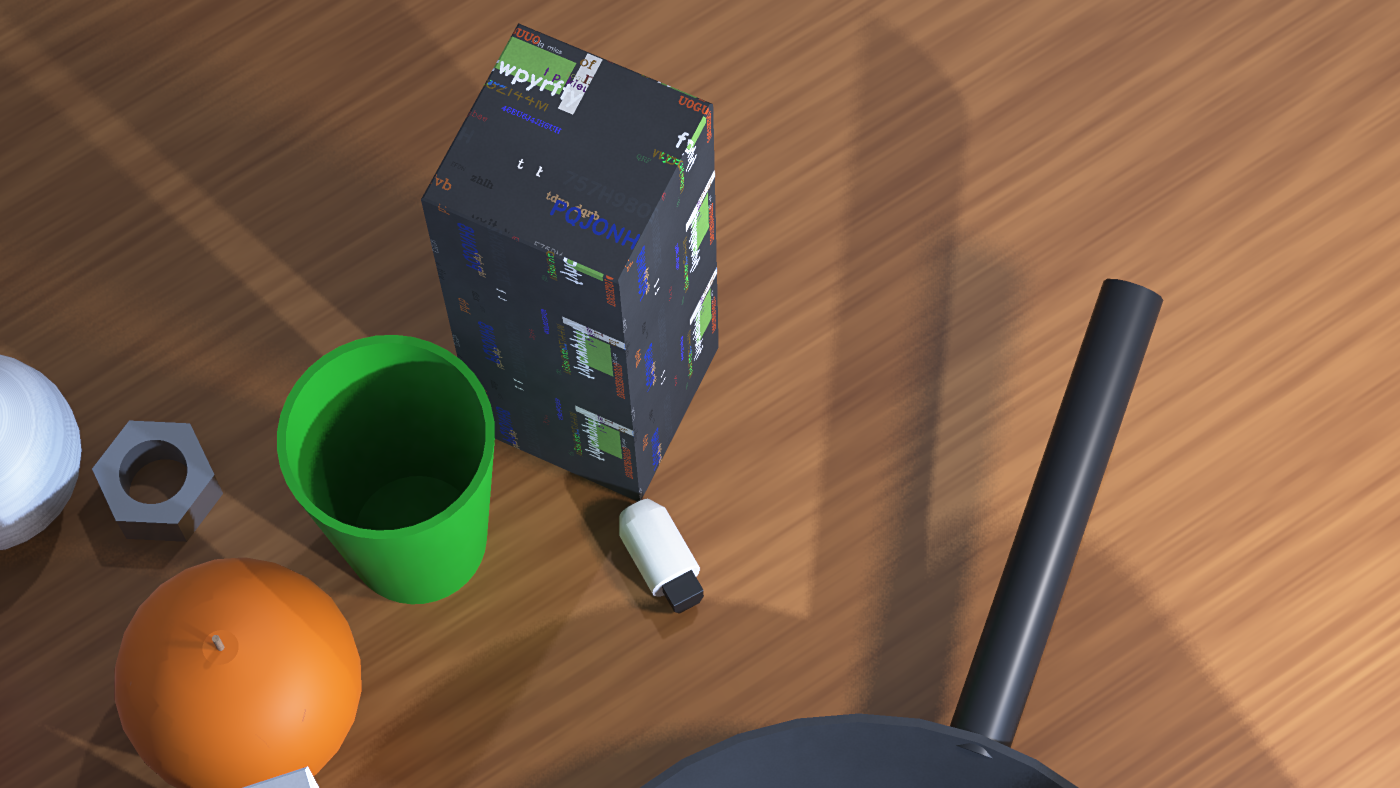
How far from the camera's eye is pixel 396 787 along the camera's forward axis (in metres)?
1.089

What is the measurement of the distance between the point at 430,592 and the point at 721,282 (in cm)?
16.4

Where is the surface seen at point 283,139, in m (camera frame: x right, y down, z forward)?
(-0.159, -0.097, 1.183)

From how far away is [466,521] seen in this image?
1.039 m

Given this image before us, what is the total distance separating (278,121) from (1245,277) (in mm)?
372

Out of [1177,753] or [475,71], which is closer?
[1177,753]

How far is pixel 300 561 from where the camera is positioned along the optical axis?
112.1cm

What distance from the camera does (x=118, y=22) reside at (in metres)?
1.202

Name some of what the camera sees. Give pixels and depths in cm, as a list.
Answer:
- box (580, 256): 94.3 cm
- nut (142, 452): 112.4 cm

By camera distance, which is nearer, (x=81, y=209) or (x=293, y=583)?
(x=293, y=583)

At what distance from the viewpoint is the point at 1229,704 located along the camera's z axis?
3.596ft

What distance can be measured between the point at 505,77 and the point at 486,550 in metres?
0.220

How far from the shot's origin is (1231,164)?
3.850 ft

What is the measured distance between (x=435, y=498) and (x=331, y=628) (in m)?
0.091

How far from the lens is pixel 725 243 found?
1.164m

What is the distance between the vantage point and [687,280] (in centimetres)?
103.9

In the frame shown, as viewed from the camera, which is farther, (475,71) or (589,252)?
(475,71)

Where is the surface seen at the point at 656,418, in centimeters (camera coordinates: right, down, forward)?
(-1.5, 0.9, 108.9)
